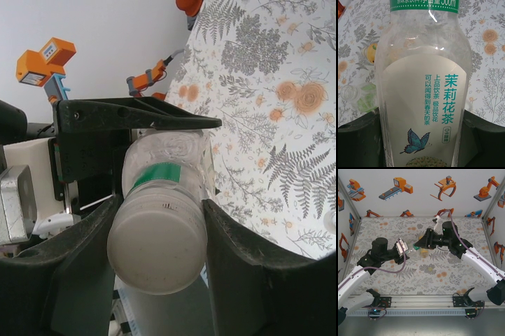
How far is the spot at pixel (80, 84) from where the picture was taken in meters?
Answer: 0.682m
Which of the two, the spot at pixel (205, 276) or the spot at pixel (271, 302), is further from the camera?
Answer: The spot at pixel (205, 276)
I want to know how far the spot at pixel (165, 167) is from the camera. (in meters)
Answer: 0.145m
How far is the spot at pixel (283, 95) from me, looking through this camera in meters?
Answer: 0.435m
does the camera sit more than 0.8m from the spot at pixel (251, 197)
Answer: Nope
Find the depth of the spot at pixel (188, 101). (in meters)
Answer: 0.645m
